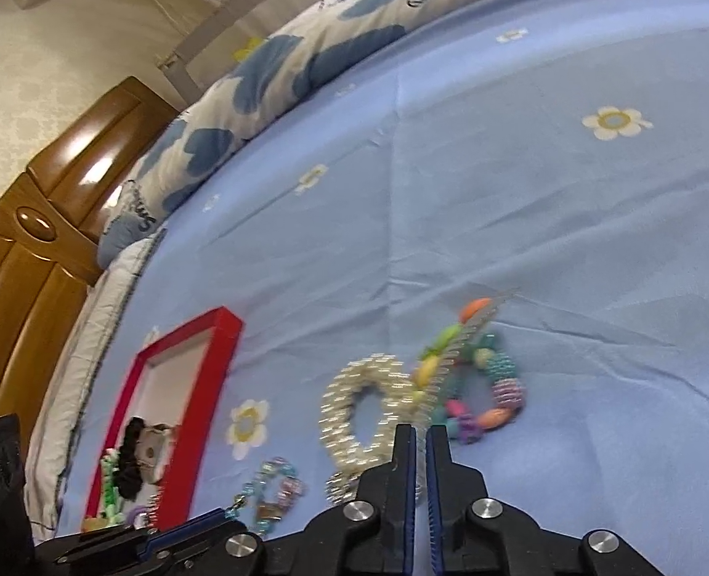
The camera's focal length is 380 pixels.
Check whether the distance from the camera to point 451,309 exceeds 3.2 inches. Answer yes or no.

Yes

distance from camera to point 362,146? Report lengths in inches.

16.2 inches

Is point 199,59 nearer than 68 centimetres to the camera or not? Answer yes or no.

No

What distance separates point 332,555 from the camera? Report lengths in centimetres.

6.0 centimetres

